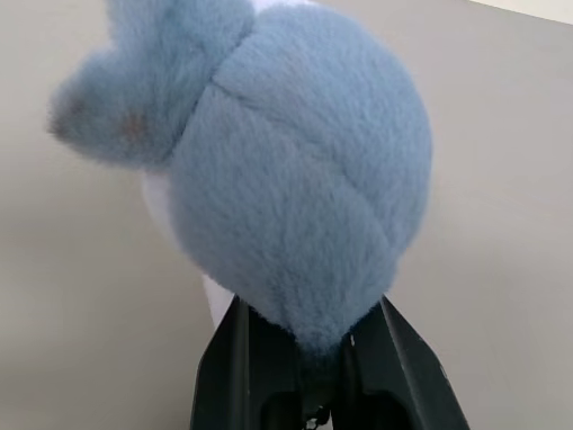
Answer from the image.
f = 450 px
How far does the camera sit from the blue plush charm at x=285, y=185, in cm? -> Somewhere near 6.1 centimetres.
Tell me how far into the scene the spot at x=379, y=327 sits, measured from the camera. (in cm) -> It's roughly 6.7 centimetres from the lens.
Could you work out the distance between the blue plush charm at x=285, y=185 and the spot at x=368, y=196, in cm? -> 1.2 centimetres
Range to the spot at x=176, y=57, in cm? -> I'd estimate 6.2 centimetres.
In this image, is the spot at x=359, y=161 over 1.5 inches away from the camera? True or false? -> True.
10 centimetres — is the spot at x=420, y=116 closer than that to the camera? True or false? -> True.
